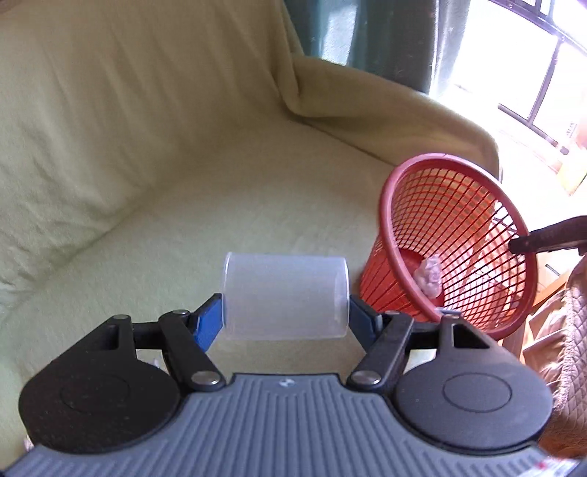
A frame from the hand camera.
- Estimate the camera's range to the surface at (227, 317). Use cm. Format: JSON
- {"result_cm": 12.6}
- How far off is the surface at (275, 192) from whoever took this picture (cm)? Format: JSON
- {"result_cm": 46.3}
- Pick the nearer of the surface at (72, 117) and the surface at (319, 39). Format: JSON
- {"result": "surface at (72, 117)"}
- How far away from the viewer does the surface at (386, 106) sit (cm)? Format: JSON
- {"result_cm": 49.5}
